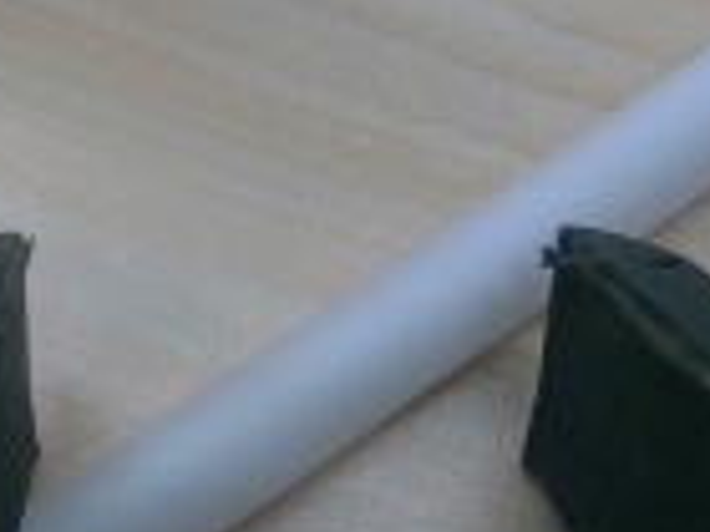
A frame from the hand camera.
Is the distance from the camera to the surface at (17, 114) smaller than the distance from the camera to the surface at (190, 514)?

No

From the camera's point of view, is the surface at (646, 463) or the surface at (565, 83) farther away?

The surface at (565, 83) is the farther one.

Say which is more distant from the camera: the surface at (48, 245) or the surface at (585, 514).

Looks like the surface at (48, 245).

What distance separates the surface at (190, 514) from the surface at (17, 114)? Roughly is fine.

Approximately 0.05 metres.

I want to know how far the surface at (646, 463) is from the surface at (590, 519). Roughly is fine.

Approximately 0.01 metres.

